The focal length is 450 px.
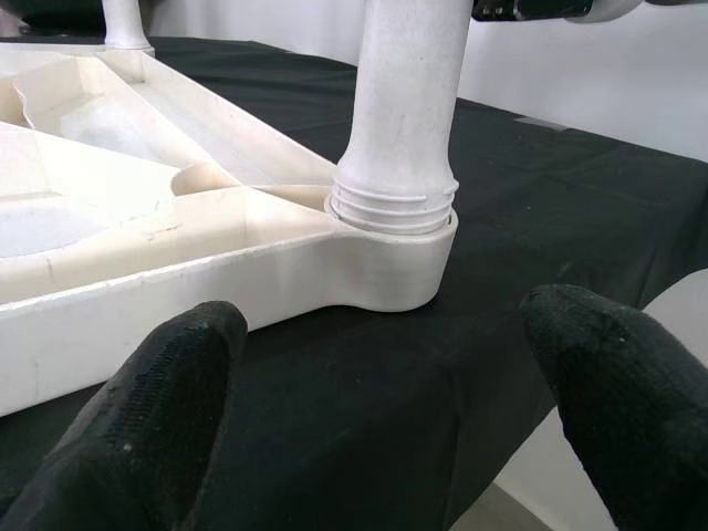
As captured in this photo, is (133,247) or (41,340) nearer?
(41,340)

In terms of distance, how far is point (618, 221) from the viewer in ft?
1.086

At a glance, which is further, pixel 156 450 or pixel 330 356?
pixel 330 356

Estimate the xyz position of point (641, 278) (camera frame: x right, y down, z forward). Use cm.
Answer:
(20.8, 1.1, 33.4)

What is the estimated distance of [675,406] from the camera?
0.061 m

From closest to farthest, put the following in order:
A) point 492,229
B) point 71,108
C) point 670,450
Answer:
point 670,450 < point 492,229 < point 71,108

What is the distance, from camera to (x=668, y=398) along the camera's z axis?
0.203 feet

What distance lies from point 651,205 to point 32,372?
41.7cm

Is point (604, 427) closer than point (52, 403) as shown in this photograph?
Yes

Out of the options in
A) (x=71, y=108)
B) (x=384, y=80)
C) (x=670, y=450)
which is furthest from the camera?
(x=71, y=108)

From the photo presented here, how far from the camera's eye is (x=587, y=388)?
7.6 cm

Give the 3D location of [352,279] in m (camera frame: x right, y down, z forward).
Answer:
(-0.003, 0.007, 0.188)

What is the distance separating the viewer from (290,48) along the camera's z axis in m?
0.890

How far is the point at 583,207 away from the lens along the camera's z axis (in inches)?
13.67

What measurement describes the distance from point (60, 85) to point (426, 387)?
1.382 ft

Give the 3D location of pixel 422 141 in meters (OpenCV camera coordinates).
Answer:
(0.025, -0.049, 0.180)

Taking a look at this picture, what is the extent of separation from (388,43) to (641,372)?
0.141 metres

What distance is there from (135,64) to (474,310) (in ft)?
1.606

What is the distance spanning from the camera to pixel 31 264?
15.5 cm

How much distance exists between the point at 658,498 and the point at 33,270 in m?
0.183

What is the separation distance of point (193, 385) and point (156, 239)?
12.3 centimetres

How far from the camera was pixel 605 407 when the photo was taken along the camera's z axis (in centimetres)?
7.2

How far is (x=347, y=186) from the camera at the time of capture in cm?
18.4
